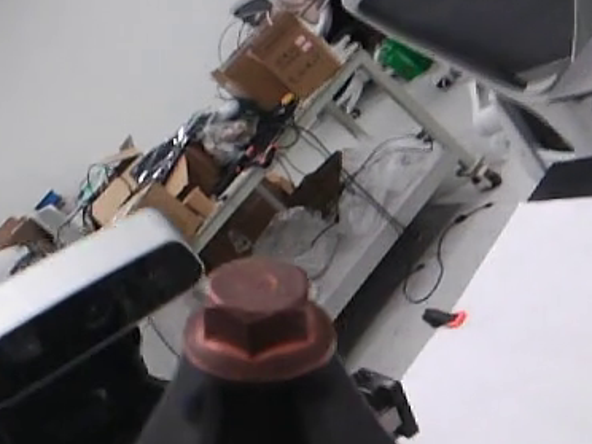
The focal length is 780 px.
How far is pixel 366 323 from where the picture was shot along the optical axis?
245.6cm

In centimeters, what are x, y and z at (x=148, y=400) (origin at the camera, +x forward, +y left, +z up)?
(27.2, 5.1, -6.1)

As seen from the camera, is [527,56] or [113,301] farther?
[527,56]

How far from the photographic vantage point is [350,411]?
0.097m

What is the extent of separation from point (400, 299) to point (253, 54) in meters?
0.869

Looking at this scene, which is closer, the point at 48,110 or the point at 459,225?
the point at 459,225

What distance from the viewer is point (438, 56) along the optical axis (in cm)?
142.6

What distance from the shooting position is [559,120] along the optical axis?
1.330 metres

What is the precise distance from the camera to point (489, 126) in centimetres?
156.3

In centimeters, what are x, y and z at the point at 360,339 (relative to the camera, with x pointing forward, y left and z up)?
(242.7, -19.4, -35.5)

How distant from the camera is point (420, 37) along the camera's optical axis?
4.559ft

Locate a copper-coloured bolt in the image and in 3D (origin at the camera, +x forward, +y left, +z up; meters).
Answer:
(257, 314), at (0.097, 0.005, -0.011)

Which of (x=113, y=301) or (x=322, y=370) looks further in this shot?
(x=113, y=301)

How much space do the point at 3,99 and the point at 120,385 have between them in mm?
4212

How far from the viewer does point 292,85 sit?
2.410 m

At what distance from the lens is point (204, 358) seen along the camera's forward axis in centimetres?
10.0

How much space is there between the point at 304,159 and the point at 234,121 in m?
0.670

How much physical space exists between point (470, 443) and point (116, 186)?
89.22 inches
